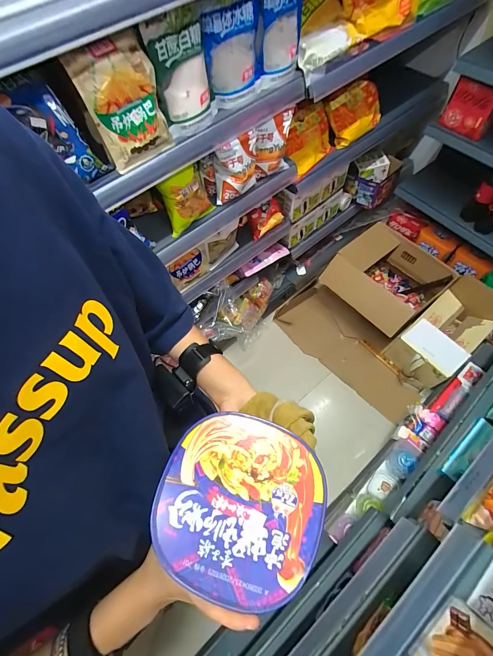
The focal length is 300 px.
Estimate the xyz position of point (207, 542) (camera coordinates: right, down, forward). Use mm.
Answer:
(-31, 172, 241)

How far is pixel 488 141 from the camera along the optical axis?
104.3 cm

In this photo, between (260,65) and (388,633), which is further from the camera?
(260,65)

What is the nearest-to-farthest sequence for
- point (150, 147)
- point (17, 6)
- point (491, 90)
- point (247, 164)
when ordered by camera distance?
point (17, 6), point (150, 147), point (247, 164), point (491, 90)

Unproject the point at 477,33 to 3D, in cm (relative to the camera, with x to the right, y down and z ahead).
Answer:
(94.2, -120.3, 123.0)

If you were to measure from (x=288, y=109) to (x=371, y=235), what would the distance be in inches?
30.51

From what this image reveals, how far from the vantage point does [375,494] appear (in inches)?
41.32

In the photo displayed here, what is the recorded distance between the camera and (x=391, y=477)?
1066mm

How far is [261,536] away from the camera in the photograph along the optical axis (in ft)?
0.793

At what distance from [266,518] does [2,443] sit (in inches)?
7.82

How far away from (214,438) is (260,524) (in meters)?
0.076

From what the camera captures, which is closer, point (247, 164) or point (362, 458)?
point (247, 164)

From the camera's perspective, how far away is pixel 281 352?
1568mm

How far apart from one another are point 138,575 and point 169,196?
0.732 meters

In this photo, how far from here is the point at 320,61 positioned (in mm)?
758

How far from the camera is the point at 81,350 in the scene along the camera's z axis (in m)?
0.244

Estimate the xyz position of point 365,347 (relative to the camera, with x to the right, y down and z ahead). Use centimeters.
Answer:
(58.9, 9.5, 149.9)

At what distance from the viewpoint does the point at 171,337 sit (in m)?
0.408

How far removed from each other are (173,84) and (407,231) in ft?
4.204

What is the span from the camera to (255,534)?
242 mm

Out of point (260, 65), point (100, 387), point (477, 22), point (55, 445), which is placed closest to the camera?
point (55, 445)

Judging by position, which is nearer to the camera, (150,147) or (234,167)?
(150,147)

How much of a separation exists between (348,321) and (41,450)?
147.2cm
